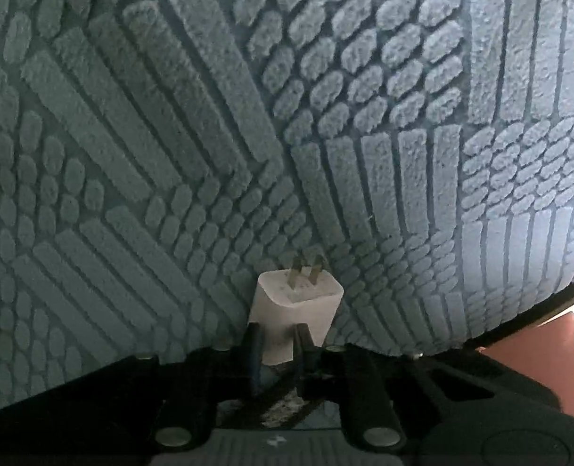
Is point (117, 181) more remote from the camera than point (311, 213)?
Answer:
No.
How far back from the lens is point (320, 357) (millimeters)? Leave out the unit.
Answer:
108
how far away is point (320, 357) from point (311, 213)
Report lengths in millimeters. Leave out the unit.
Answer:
51
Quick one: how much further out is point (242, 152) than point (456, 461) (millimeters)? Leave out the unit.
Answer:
55
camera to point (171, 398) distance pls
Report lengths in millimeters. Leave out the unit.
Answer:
71
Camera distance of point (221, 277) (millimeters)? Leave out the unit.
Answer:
146
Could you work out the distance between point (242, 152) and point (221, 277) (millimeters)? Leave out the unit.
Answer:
61
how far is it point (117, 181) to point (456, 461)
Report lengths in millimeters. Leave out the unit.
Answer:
113
